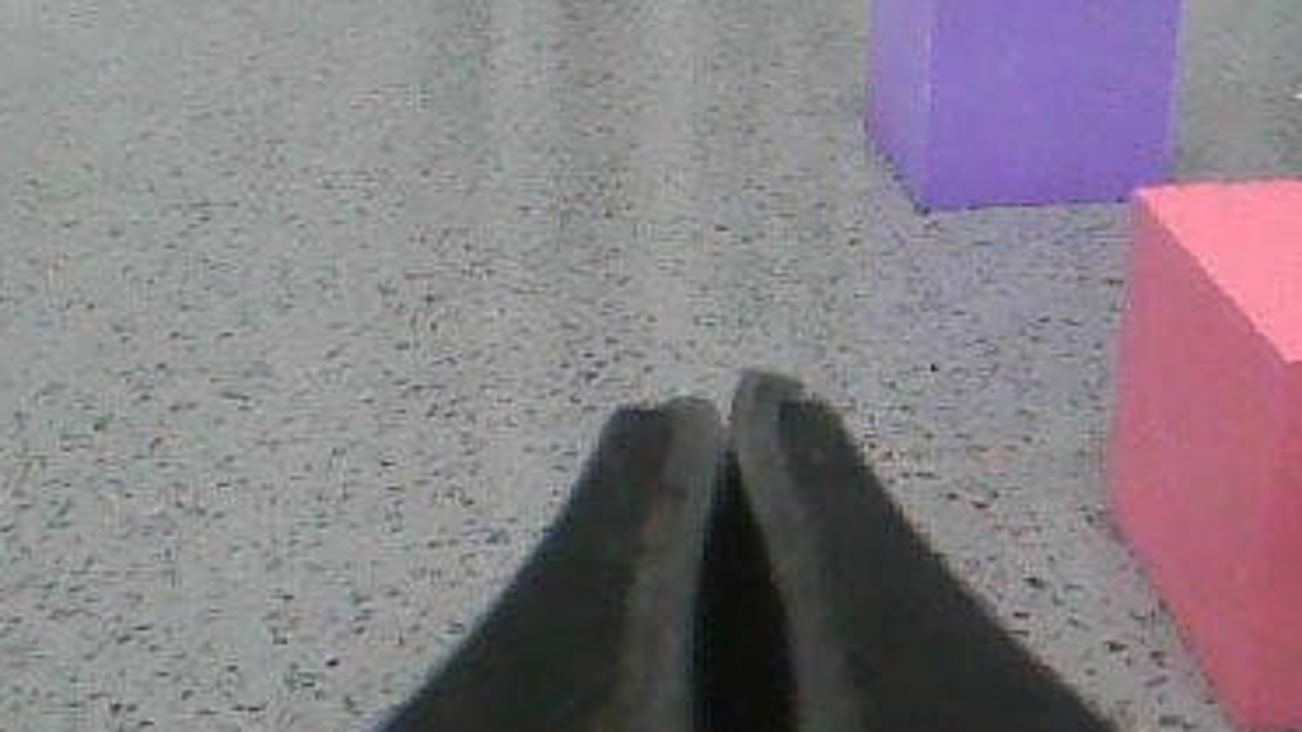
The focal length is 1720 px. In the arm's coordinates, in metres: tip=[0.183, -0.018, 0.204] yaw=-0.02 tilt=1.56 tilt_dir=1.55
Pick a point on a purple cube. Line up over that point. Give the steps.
Purple cube: pixel (1020, 22)
Spot straight below the gripper: (710, 616)
Gap right in the image ≈ 0.075 m
Gap up in the image ≈ 0.288 m
Image right, in the arm's axes = (cos(yaw), sin(yaw)) = (cos(-0.02), sin(-0.02)) = (1.000, -0.020)
Image up, in the arm's axes = (-sin(yaw), cos(yaw)) = (0.020, 1.000)
Move = gap right * image right + gap up * image up = 0.075 * (1.000, -0.020) + 0.288 * (0.020, 1.000) = (0.081, 0.286) m
Goal = tip + move = (0.183, -0.018) + (0.081, 0.286) = (0.264, 0.268) m
Length of the move = sqrt(0.081^2 + 0.286^2) = 0.297 m
Already lined up (within 0.02 m)? 0.297 >= 0.02, so no
